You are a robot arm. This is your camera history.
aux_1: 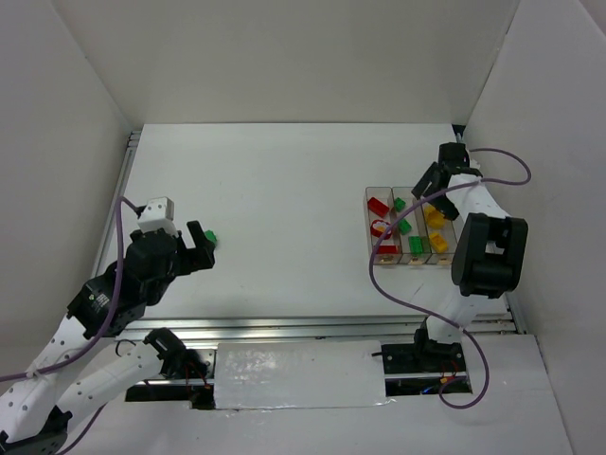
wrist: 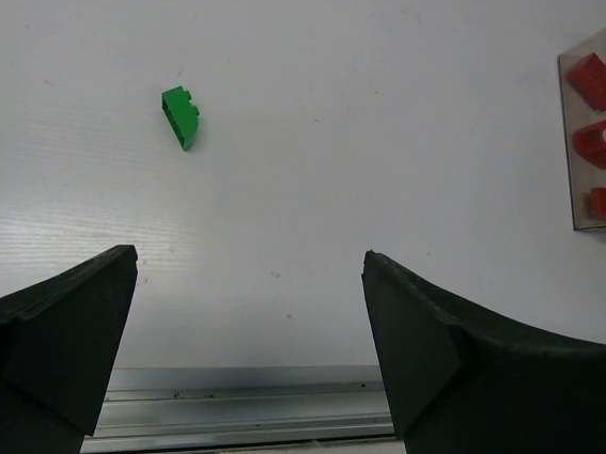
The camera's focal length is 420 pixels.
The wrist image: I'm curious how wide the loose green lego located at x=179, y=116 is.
The breadth of the loose green lego located at x=179, y=116 is about 2.7 cm.
